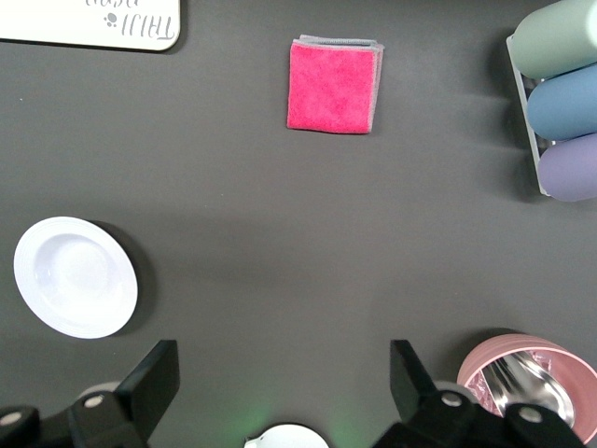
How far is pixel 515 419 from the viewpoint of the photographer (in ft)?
0.313

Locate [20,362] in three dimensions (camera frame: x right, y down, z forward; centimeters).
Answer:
(-55.4, 27.0, 70.4)

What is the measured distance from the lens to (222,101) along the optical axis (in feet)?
1.740

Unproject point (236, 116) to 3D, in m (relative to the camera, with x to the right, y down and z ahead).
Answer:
(-0.096, -0.162, 0.534)

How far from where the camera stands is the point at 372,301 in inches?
22.95

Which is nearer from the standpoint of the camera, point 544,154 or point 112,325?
point 544,154

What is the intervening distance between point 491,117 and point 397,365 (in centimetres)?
46.9

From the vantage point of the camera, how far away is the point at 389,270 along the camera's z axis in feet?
1.858

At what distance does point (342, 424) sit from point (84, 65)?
732mm

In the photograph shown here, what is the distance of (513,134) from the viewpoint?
49.6 cm

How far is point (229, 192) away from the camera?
564 mm

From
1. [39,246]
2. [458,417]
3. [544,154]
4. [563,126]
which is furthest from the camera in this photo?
[39,246]

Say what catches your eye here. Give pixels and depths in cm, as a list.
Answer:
- plate [74, 276]: 62.9 cm

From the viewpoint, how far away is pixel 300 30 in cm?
49.3

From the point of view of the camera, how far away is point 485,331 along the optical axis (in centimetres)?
57.4

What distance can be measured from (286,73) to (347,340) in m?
0.431

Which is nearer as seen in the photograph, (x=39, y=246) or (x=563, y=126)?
(x=563, y=126)

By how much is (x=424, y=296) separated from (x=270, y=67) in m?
0.417
